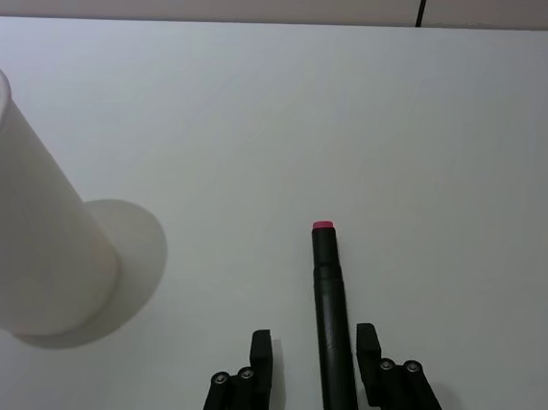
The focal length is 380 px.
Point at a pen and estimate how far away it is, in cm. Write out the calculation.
Position in the image: (328, 310)
Opposite edges: (317, 322), (348, 319)
Size in the image = sqrt((348 - 317)^2 + (322 - 319)^2) = 31 px
Physical size ≈ 1.5 cm
Distance = focal length * physical size / size in the image = 380 * 1.5 / 31 = 18.4 cm
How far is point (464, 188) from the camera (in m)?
0.245
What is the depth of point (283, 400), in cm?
18.0
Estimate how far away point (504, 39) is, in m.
0.319
